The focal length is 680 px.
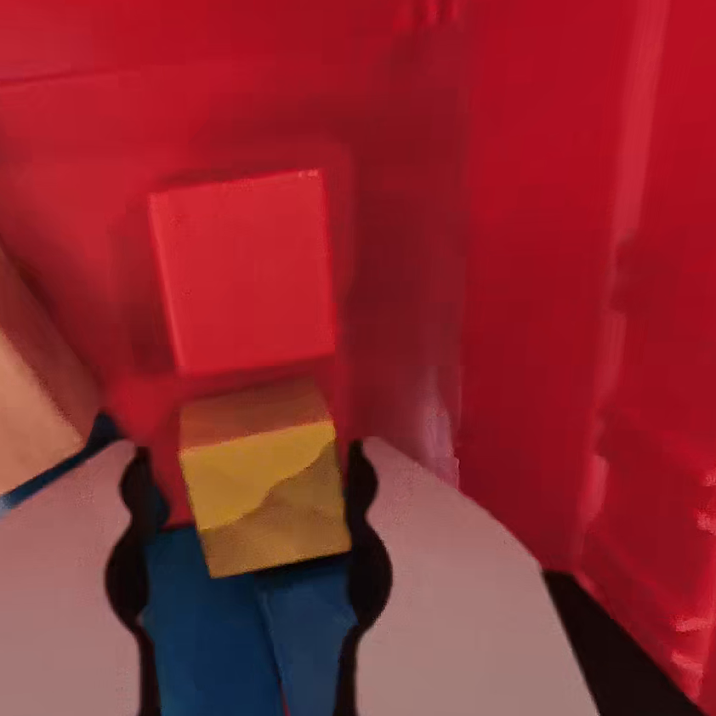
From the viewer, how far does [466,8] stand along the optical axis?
0.438ft

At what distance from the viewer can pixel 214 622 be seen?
0.15 metres

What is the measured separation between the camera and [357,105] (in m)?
0.14

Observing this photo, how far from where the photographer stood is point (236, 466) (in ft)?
0.41

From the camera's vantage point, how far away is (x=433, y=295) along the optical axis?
0.514ft

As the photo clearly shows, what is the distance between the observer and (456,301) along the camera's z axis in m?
0.16
